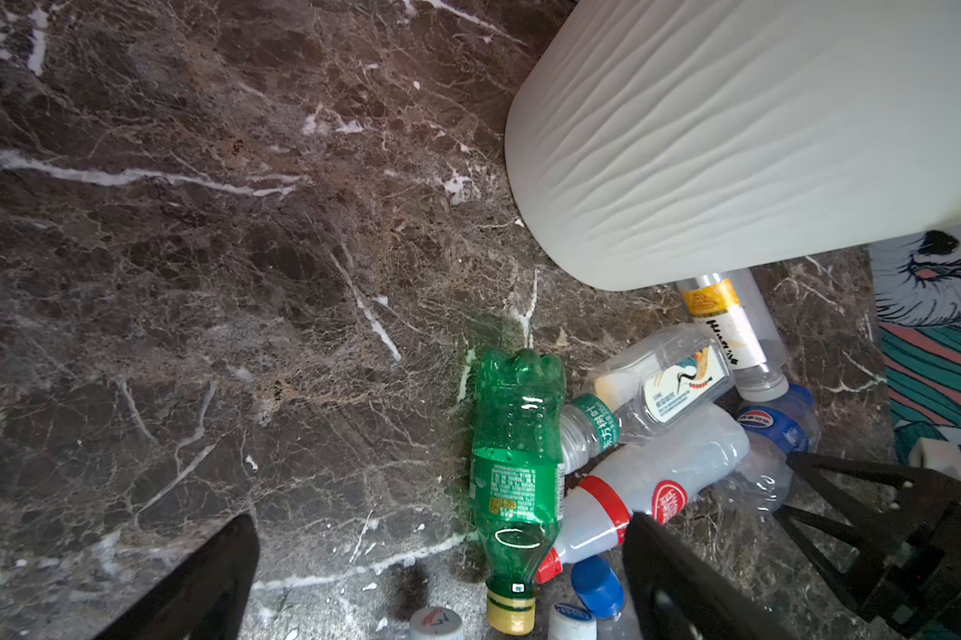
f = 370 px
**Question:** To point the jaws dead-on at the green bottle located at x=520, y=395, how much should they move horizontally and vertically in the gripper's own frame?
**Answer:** Move 0.055 m right and 0.058 m down.

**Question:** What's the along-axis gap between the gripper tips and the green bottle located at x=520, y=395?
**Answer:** About 0.130 m, forward only.

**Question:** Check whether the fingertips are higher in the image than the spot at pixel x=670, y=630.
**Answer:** Yes.

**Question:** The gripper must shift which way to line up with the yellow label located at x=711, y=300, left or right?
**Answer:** I'm going with right.

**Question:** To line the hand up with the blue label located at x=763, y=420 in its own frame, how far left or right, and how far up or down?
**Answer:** To line the gripper up with the blue label located at x=763, y=420 in its own frame, it should move 0.309 m right and 0.147 m down.

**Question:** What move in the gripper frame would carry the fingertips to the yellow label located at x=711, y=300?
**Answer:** Move 0.266 m right, 0.056 m down and 0.262 m forward.

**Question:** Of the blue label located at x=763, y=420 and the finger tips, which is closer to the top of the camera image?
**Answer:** The blue label located at x=763, y=420 is nearer the top of the camera image than the finger tips.

